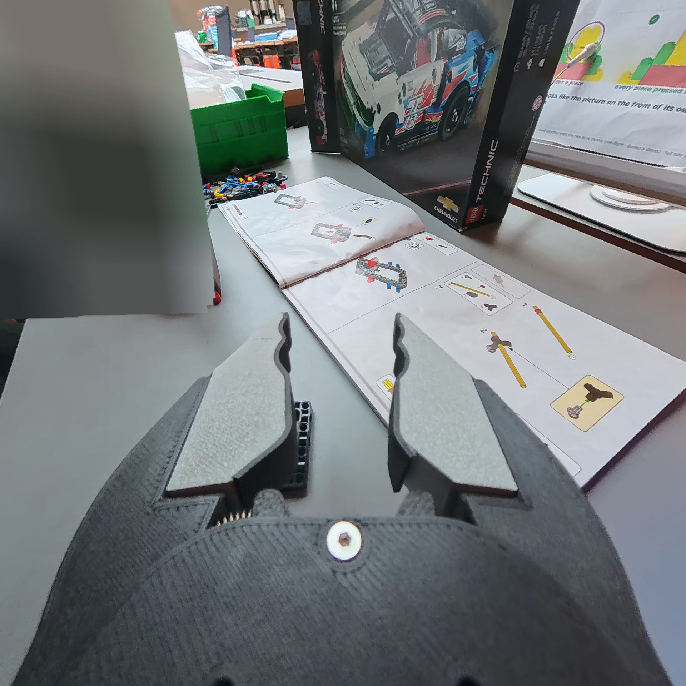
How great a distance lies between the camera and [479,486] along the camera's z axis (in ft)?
0.204

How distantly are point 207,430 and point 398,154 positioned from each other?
46.5cm

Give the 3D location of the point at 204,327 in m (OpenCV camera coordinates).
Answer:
(-0.130, -0.015, 0.271)

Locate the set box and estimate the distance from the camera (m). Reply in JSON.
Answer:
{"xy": [427, 104], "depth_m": 0.336}

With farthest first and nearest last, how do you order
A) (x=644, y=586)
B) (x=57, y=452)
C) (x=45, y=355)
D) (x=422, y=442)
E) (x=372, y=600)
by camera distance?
(x=45, y=355) → (x=57, y=452) → (x=644, y=586) → (x=422, y=442) → (x=372, y=600)

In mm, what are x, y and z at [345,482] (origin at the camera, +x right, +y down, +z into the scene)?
(2, 83, 170)

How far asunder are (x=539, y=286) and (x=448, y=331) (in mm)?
113

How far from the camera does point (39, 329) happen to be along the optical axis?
28.6 cm

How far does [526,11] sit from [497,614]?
36.5 centimetres

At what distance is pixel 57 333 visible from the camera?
0.281 metres

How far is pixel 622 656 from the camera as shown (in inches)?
1.63

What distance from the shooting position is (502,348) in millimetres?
222

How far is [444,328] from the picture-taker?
24.1 centimetres

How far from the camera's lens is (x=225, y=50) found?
2.542 metres

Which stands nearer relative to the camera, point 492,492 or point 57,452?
point 492,492

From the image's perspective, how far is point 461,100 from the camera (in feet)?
0.952

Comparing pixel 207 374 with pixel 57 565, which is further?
pixel 207 374

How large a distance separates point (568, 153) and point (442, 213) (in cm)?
12.9
